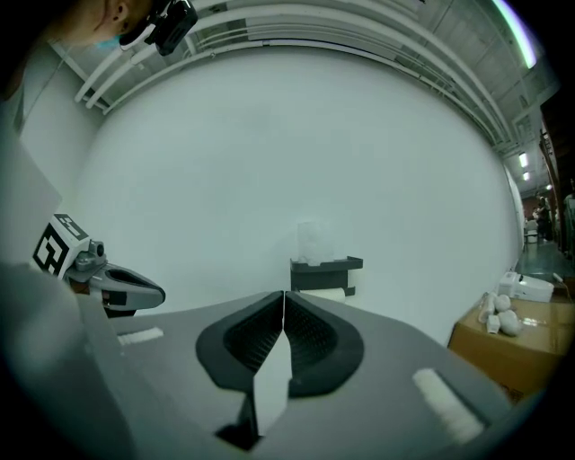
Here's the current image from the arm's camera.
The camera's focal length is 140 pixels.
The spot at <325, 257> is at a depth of 28.7 centimeters.
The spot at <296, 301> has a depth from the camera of 9.4 centimeters.
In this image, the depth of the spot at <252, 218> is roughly 36.5 centimeters.
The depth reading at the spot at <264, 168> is 38.1 centimeters.
